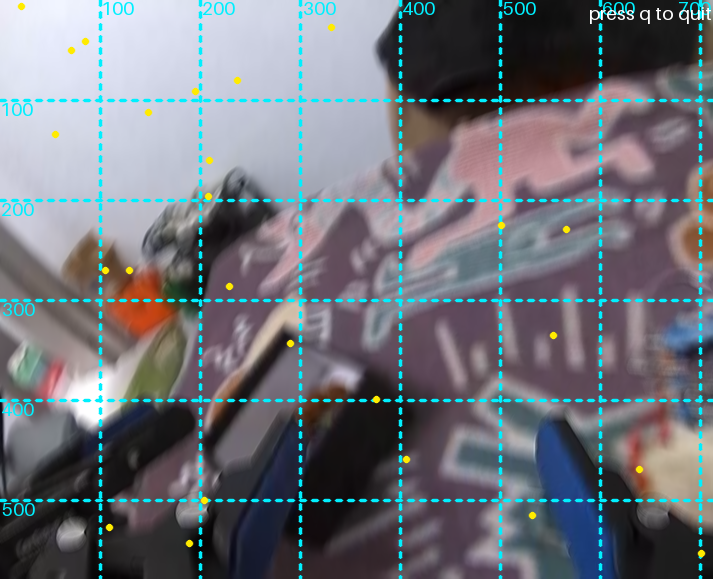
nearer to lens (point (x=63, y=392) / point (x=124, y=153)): Point (x=124, y=153)
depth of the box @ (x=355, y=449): 10.0 in
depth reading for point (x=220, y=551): 2.6 in
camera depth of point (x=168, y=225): 74.6 in
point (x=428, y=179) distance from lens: 17.3 in
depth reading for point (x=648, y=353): 8.4 in
